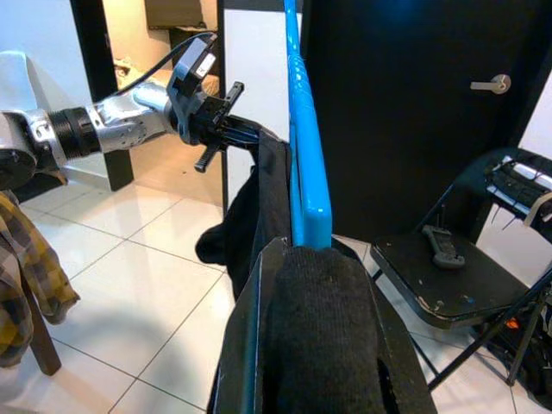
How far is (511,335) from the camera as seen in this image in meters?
1.004

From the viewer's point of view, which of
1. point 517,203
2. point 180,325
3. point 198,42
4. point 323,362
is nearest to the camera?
point 323,362

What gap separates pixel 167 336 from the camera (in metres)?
1.201

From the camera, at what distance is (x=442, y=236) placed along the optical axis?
3.723 feet

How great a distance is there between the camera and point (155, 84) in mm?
437

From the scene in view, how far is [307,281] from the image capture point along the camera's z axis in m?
0.071

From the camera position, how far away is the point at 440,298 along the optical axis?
0.940 m

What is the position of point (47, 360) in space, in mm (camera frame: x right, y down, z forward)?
(-656, 459, 1001)

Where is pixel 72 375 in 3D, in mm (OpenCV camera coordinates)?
(-615, 528, 1052)

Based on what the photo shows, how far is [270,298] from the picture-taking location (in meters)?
0.076

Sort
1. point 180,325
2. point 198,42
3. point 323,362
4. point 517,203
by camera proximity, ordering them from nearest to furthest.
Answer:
point 323,362 < point 198,42 < point 517,203 < point 180,325

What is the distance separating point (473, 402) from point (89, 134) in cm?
123.6

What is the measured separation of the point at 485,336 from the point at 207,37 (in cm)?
93.1

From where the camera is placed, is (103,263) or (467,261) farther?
(103,263)

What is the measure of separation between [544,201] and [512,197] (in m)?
0.096

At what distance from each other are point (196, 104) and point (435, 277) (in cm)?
89.2

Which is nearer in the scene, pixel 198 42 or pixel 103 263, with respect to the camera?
pixel 198 42

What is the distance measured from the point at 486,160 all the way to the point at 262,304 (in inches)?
45.02

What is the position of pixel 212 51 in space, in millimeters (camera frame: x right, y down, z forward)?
(-64, -152, 353)

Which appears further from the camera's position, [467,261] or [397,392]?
[467,261]

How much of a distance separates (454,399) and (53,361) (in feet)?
3.924

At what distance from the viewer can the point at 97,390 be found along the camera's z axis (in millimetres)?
1026

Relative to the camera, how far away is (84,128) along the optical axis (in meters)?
0.403
